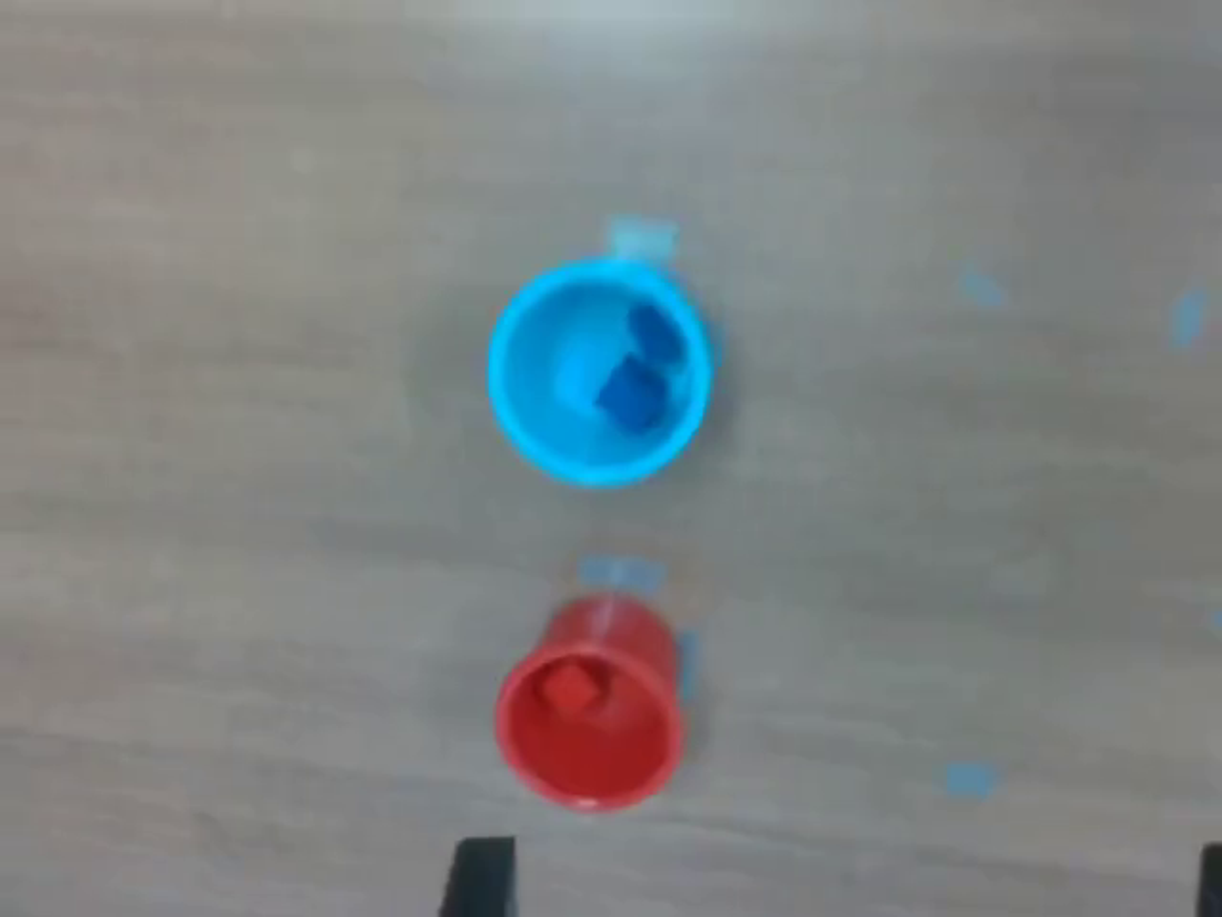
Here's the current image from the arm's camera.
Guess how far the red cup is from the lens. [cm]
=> Looks like 65.3 cm.
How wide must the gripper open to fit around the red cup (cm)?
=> Probably around 9.0 cm.
